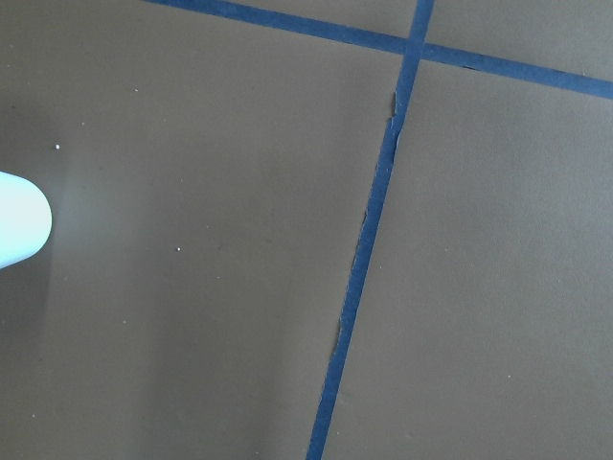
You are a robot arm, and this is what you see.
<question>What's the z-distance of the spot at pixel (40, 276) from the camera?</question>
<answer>0.304 m</answer>
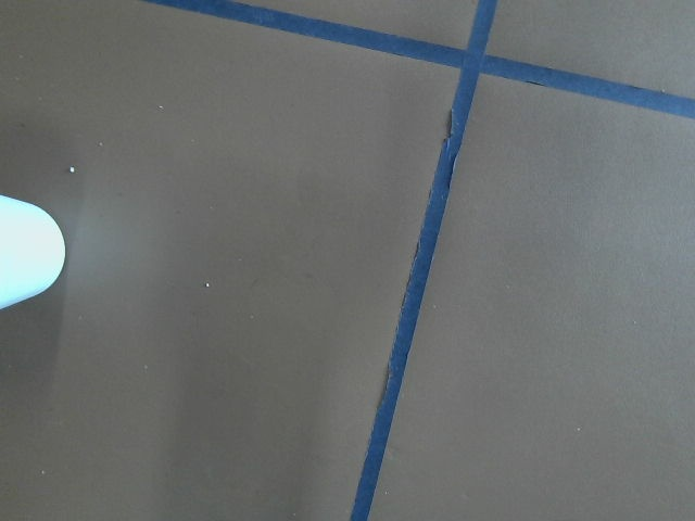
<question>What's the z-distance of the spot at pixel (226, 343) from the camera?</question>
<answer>0.300 m</answer>
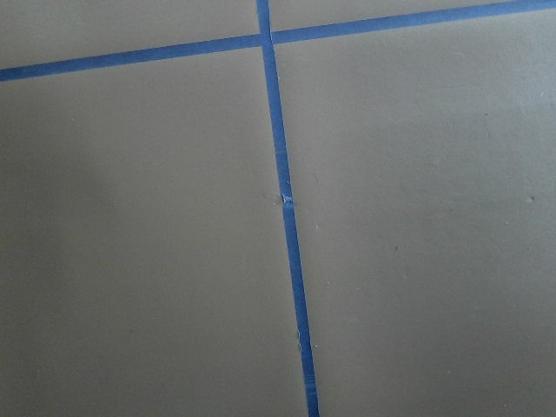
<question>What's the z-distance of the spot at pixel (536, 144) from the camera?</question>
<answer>0.337 m</answer>
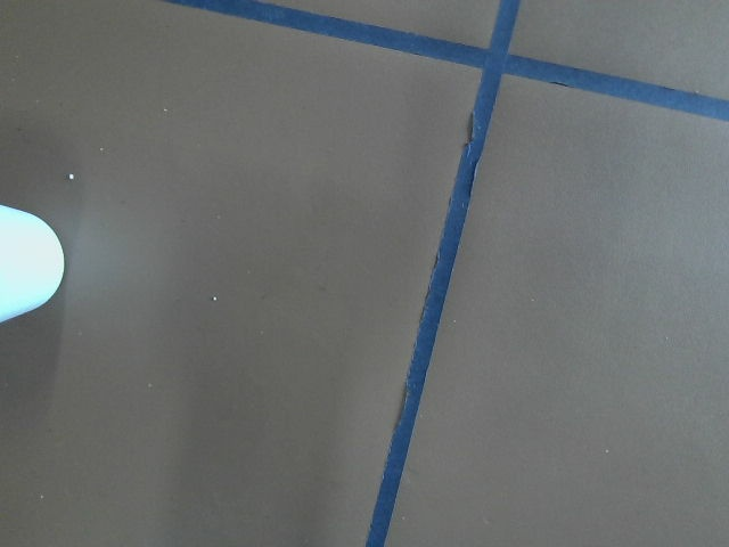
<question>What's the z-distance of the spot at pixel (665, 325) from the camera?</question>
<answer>0.280 m</answer>
